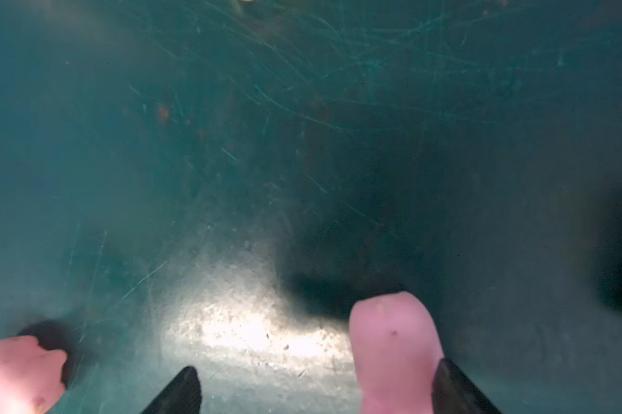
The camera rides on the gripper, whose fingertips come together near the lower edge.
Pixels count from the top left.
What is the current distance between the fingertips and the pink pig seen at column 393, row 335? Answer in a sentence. The distance from the fingertips to the pink pig seen at column 393, row 335 is 3.1 centimeters.
